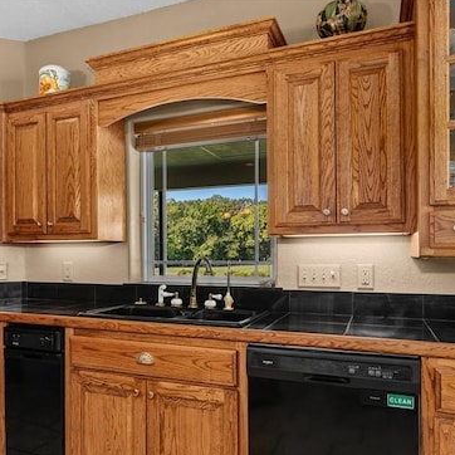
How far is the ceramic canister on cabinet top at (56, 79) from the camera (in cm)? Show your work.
Opposite edges: (38, 79), (70, 79)
Actual size ≈ 20.3 cm
Apparent size = 70 - 38 = 32 px
Focal length ≈ 450 px
Distance from the camera = focal length × actual size / apparent size = 450 × 20.3 / 32 = 285.5 cm
